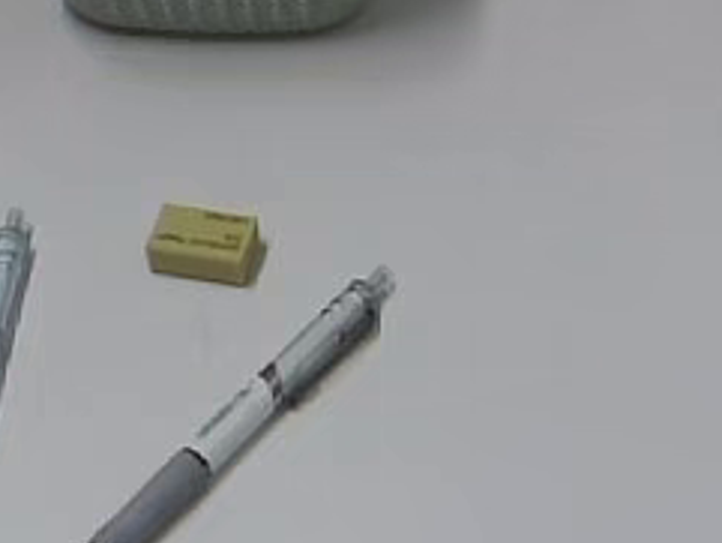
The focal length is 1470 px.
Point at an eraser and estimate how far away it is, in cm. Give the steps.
Pixel: (211, 244)
Opposite edges: (152, 236), (262, 253)
Span in pixels = √((262 - 152)² + (253 - 236)²) = 111 px
Actual span ≈ 3.5 cm
Distance = focal length · actual span / span in pixels = 1470 · 3.5 / 111 = 46.4 cm
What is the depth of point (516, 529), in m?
0.405
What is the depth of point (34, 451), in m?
0.424
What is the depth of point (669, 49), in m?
0.531
